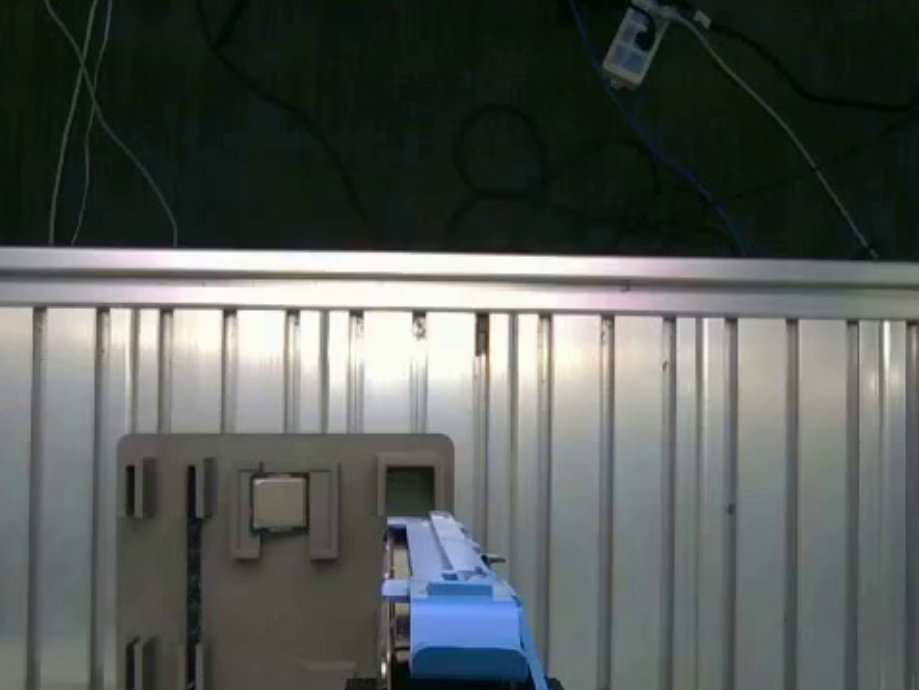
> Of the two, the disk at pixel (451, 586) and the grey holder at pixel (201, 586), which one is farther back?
It's the grey holder.
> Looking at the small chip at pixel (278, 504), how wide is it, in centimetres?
Around 3.2 cm across.
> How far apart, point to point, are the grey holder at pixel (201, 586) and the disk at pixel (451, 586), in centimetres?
36.4 cm or so.
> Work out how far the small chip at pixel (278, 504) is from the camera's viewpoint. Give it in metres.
Roughly 0.463 m.
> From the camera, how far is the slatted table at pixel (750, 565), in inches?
The depth is 19.2 in.
